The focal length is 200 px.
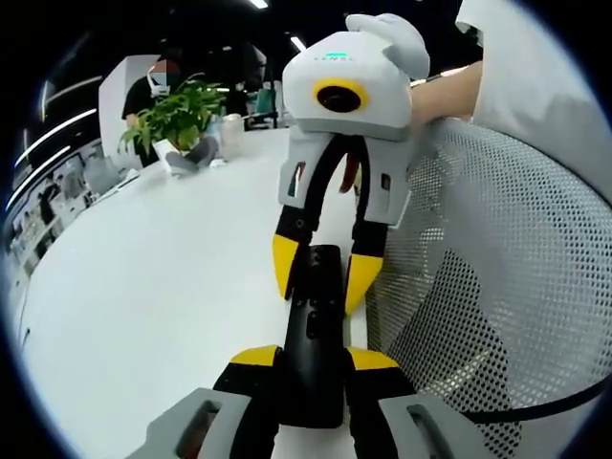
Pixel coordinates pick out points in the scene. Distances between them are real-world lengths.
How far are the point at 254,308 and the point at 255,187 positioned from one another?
0.854ft

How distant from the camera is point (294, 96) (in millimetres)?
87

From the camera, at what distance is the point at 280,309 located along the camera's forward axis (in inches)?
6.05

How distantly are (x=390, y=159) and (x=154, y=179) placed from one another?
2.509 feet

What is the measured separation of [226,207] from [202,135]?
43.6cm

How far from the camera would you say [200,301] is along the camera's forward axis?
6.11 inches

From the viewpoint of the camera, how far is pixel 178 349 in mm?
116

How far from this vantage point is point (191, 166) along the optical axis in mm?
461

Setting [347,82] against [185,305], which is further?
[185,305]

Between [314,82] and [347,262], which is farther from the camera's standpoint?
[347,262]

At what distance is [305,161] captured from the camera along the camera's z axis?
13.1 cm

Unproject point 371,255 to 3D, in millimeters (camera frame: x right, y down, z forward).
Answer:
(37, 5, 130)

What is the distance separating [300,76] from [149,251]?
275 mm

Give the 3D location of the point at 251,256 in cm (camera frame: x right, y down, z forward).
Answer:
(-6.7, 0.9, 20.3)

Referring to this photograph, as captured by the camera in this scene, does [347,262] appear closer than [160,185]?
Yes

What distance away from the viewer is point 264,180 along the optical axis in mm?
379

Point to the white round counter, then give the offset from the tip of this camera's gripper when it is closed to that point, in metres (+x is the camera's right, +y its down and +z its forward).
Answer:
(152, 295), offset (-0.166, -0.001, 0.029)

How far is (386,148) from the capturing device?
0.12m
